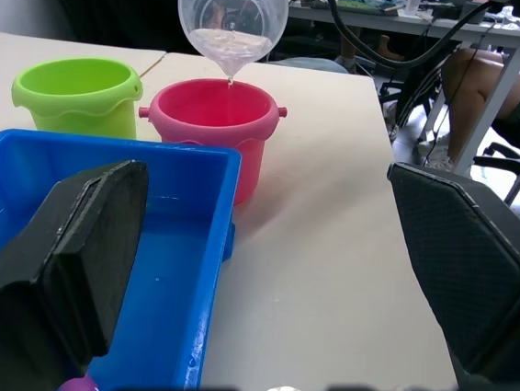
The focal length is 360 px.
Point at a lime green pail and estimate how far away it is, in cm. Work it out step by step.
Position in the image: (81, 104)
Edge pixels: (12, 88), (134, 100)
Size in the image = sqrt((134 - 12)**2 + (100 - 88)**2) = 123 px
Physical size ~ 10.3 cm
Distance = focal length * physical size / size in the image = 360 * 10.3 / 123 = 30.1 cm
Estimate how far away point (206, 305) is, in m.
0.151
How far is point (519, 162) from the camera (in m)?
1.353
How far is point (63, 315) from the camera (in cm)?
5.7
